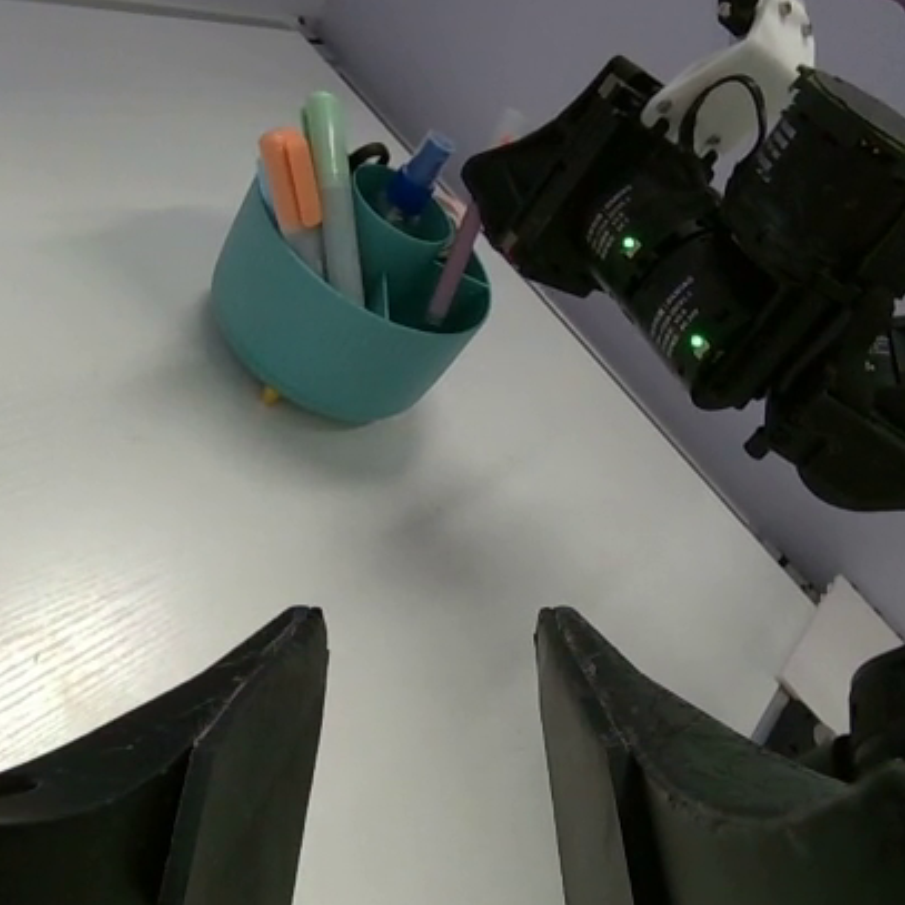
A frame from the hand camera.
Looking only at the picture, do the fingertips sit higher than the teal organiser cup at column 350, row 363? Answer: no
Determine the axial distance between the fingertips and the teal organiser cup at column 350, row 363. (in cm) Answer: 27.6
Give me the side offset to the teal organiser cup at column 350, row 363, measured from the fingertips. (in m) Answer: left by 0.053
